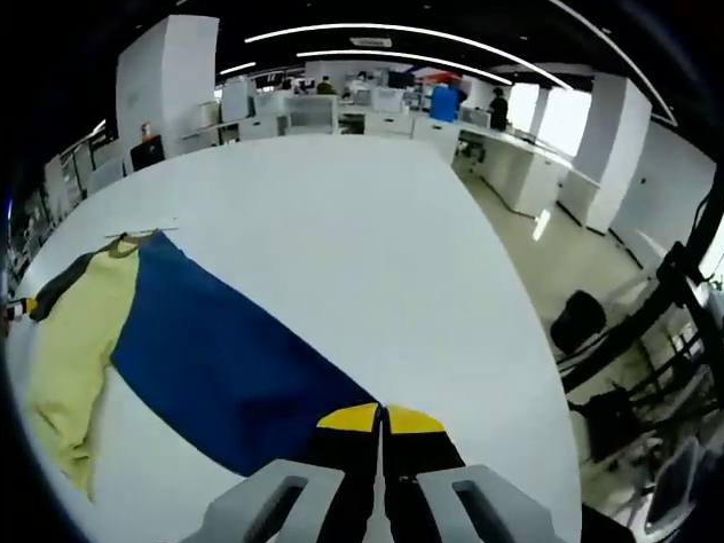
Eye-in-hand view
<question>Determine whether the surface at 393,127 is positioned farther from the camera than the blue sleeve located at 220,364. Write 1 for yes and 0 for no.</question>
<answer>1</answer>
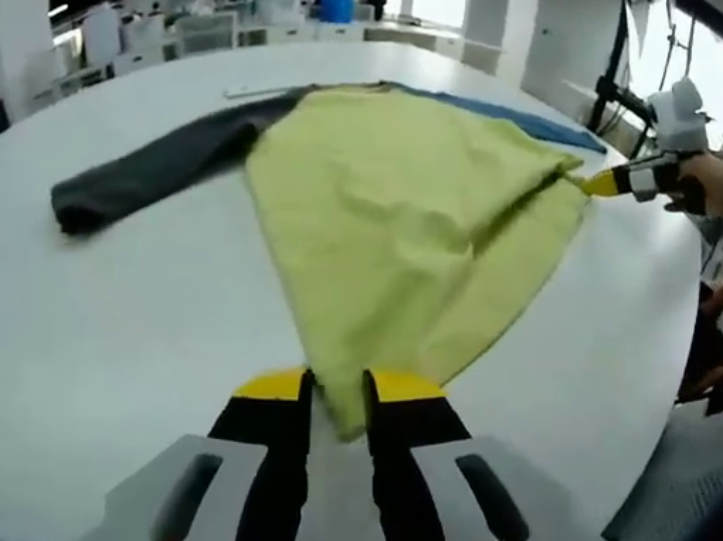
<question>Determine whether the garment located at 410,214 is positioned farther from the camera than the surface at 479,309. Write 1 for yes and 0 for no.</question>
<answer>1</answer>
